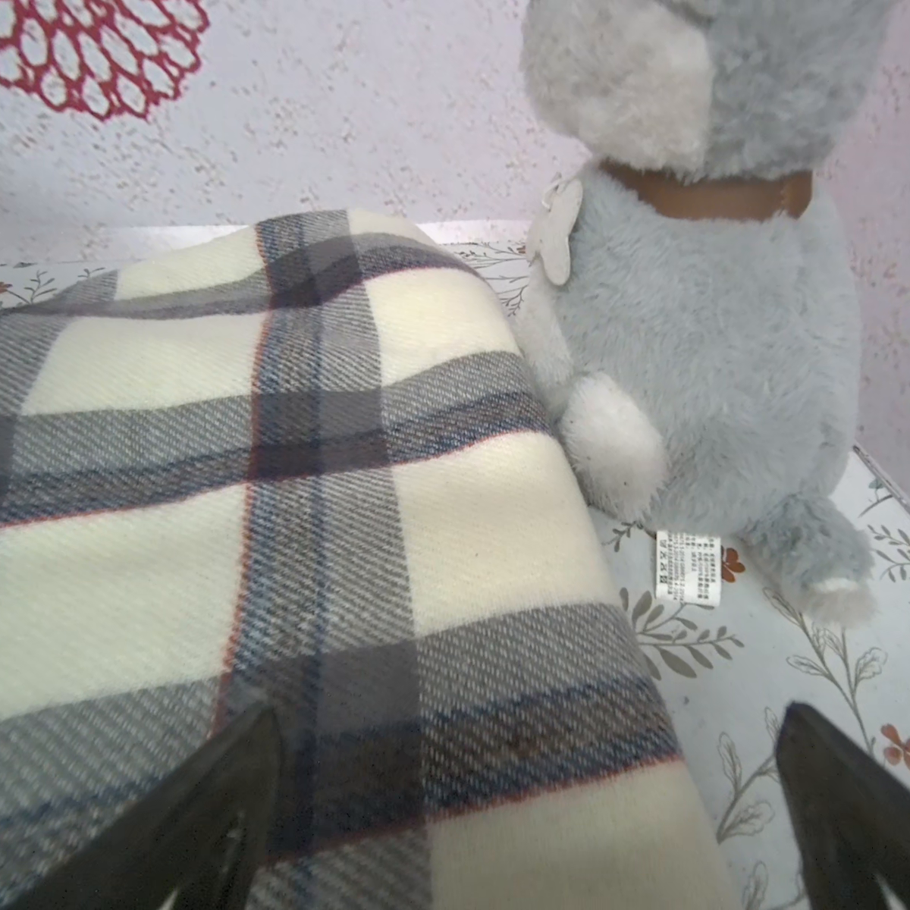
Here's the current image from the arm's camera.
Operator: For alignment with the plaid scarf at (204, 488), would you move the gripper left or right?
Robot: left
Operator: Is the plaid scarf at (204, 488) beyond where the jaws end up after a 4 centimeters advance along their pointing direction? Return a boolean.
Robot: True
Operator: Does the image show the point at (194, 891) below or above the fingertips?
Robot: Below
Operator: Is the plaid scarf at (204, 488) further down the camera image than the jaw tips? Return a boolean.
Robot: False
